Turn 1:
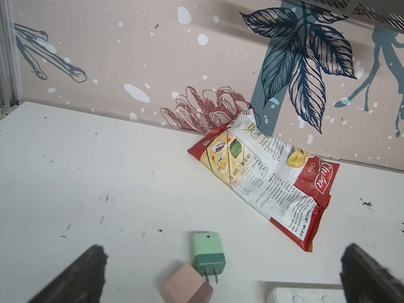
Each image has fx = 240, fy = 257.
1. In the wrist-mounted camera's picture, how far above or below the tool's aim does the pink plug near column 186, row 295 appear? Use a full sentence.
For the arm to point straight at the pink plug near column 186, row 295, its up/down shift in the gripper's own frame is 20.2cm down.
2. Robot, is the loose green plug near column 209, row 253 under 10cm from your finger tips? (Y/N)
N
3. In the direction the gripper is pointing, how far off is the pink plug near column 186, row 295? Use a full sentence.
The gripper's remaining advance to be level with the pink plug near column 186, row 295 is 9.9cm.
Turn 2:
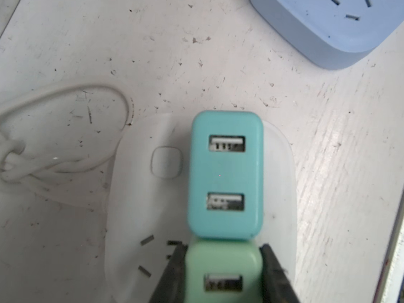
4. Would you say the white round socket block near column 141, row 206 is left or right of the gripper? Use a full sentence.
Horizontally, the white round socket block near column 141, row 206 is offset from the gripper to the left.
